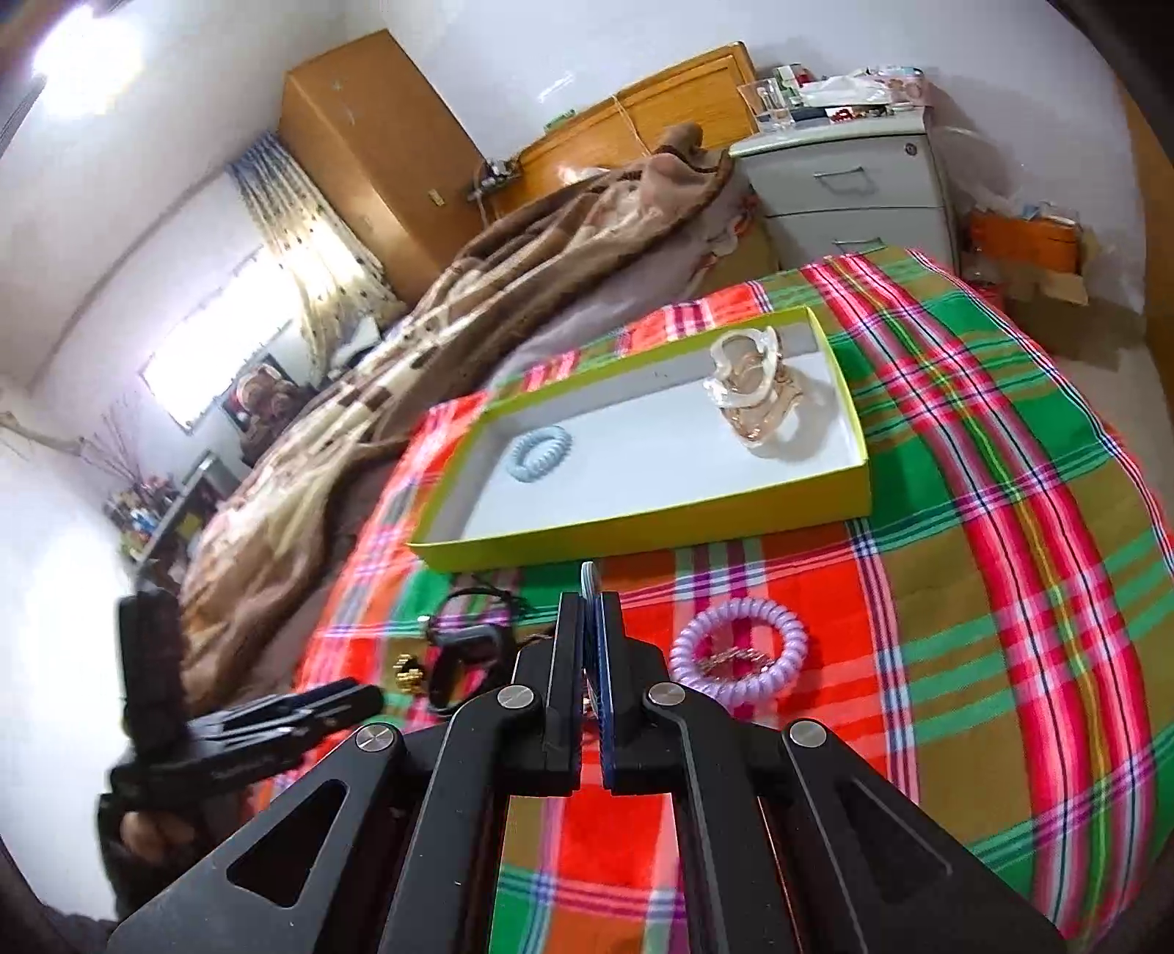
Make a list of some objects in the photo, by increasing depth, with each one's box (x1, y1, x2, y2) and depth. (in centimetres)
- purple spiral hair tie: [669, 597, 808, 710]; 14.0 cm
- small gold hair clip: [392, 654, 426, 695]; 24.1 cm
- yellow and white box: [409, 307, 872, 572]; 27.1 cm
- blue spiral hair tie: [506, 426, 572, 483]; 34.5 cm
- gray drawer cabinet: [730, 109, 957, 271]; 53.6 cm
- brown blanket: [181, 124, 732, 713]; 70.5 cm
- patterned curtain: [228, 133, 407, 380]; 213.7 cm

